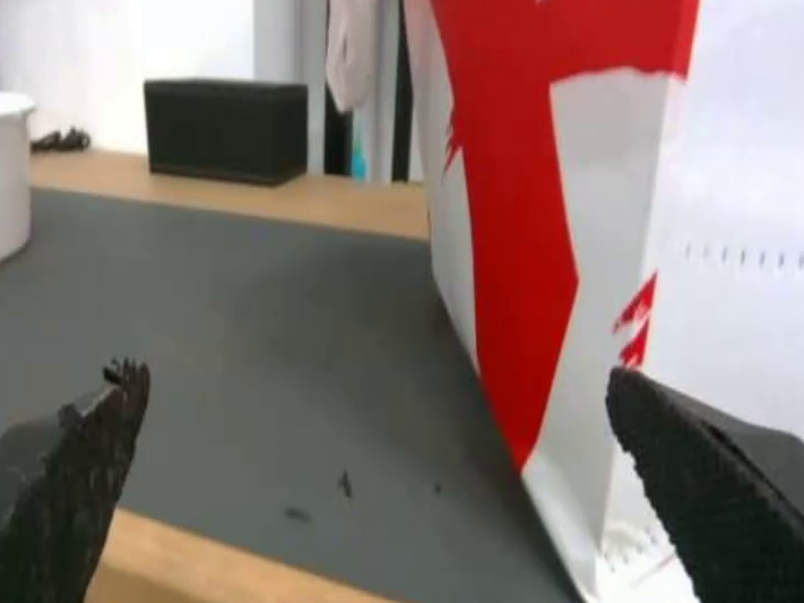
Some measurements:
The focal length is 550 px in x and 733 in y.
Physically, the black box is about 226 mm in length.
